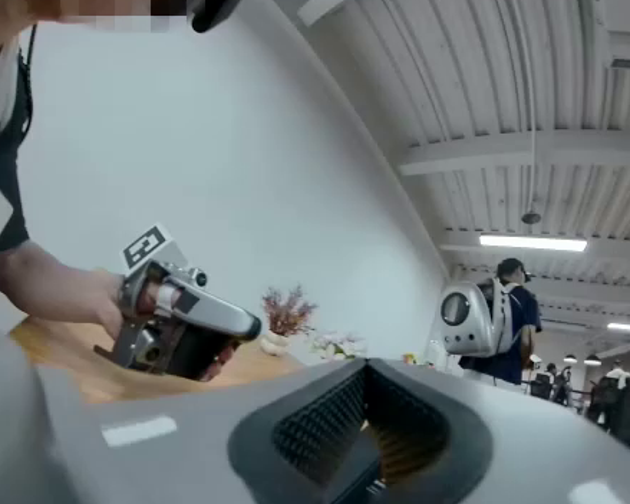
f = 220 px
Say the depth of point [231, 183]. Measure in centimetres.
122.5 cm.

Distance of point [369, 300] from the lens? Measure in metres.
2.087 m.

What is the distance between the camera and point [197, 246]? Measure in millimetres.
1127 mm.

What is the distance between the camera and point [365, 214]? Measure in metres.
1.996 m.

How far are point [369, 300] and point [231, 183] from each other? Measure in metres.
1.599 m.

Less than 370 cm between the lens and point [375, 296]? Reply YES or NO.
YES.

